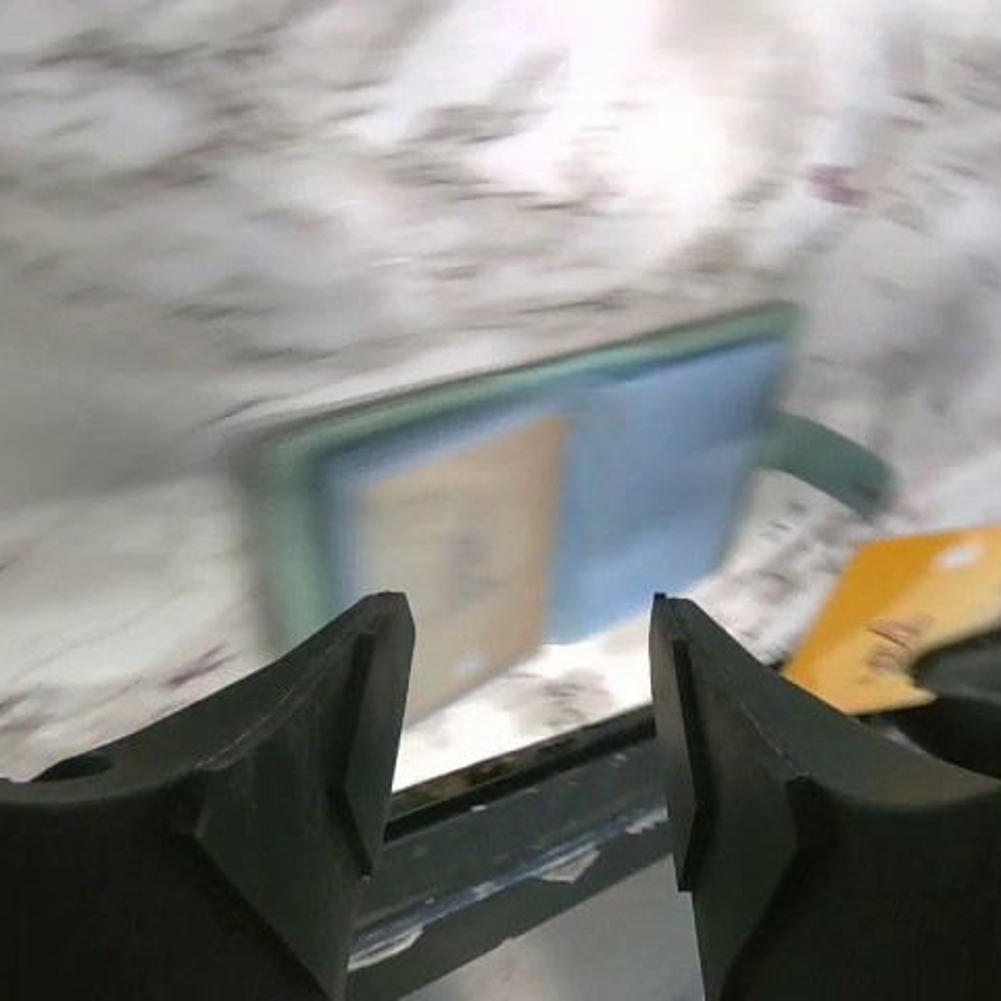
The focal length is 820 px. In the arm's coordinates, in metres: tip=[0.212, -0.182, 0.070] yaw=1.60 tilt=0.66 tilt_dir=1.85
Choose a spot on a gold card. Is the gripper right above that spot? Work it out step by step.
Gold card: at (459, 530)
Spot straight below the gripper: (410, 488)
Gap right in the picture ≈ 0.009 m
Gap up in the picture ≈ -0.017 m
Picture right, in the arm's axes = (cos(yaw), sin(yaw)) = (cos(1.60), sin(1.60)) = (-0.029, 1.000)
Picture up, in the arm's axes = (-sin(yaw), cos(yaw)) = (-1.000, -0.029)
Move = gap right × picture right + gap up × picture up = 0.009 × (-0.029, 1.000) + (-0.017) × (-1.000, -0.029) = (0.017, 0.009) m
New position = tip + move = (0.212, -0.182) + (0.017, 0.009) = (0.229, -0.173) m
Length of the move = √(0.017² + 0.009²) = 0.019 m
Lined up (within 0.02 m)? 0.019 < 0.02, so yes
